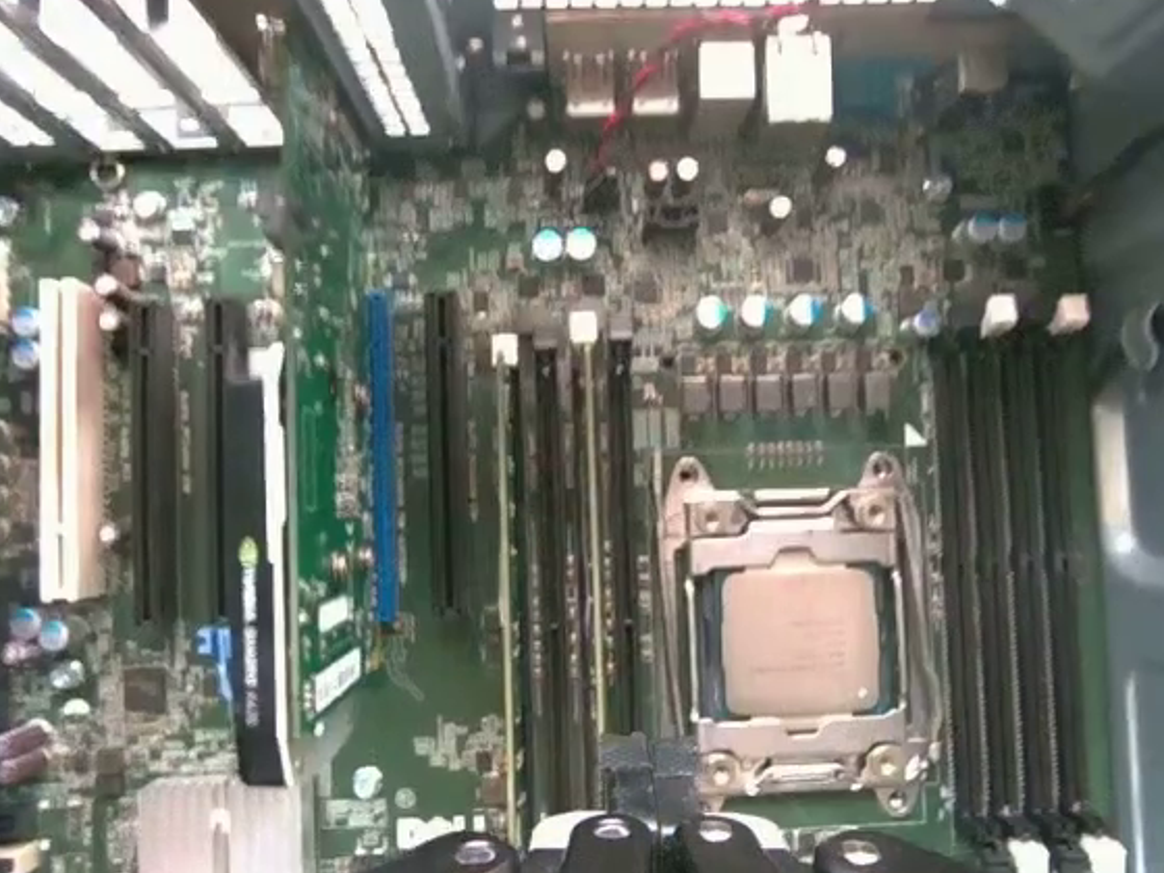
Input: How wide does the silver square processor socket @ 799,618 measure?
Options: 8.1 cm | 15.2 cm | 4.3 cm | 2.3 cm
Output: 4.3 cm
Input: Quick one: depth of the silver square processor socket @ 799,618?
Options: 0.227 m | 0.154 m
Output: 0.227 m
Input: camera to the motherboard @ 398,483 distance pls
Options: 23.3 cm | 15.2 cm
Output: 23.3 cm
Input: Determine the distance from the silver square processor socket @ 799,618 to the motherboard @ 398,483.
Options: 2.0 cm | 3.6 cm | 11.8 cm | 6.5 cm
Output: 11.8 cm
